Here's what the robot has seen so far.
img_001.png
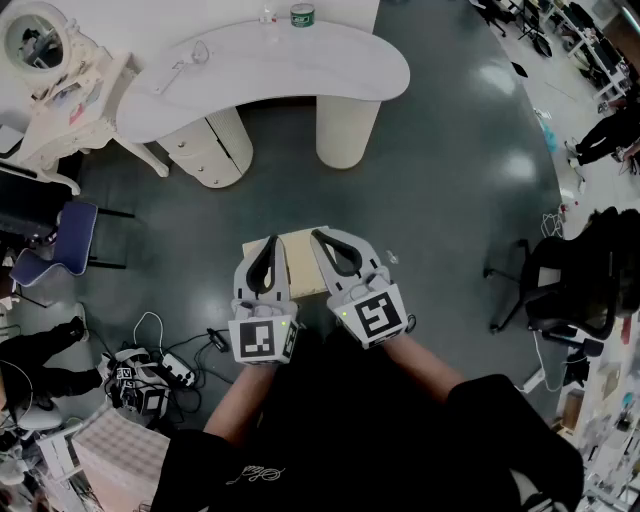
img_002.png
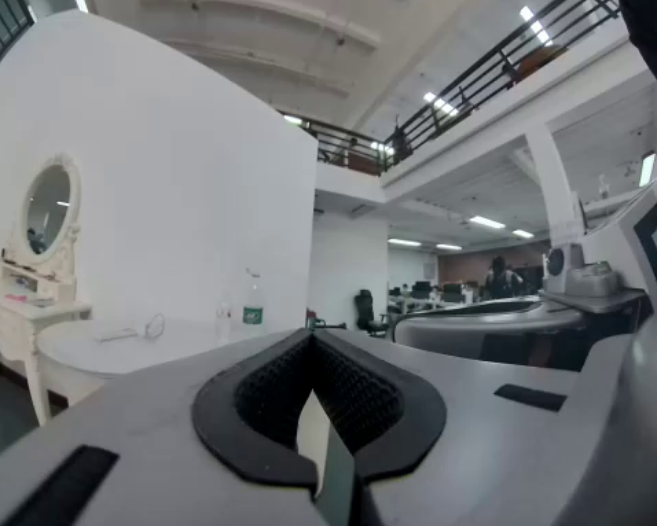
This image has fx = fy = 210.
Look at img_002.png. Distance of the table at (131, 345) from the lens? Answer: approx. 55 centimetres
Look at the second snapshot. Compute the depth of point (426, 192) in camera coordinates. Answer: approx. 289 centimetres
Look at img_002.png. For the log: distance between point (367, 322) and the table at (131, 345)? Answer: approx. 408 centimetres
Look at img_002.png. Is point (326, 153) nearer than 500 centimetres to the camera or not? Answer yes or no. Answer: yes
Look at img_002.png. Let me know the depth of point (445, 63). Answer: approx. 261 centimetres
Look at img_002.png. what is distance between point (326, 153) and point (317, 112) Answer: approx. 287 centimetres
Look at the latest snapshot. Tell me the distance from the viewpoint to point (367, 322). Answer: approx. 425 centimetres
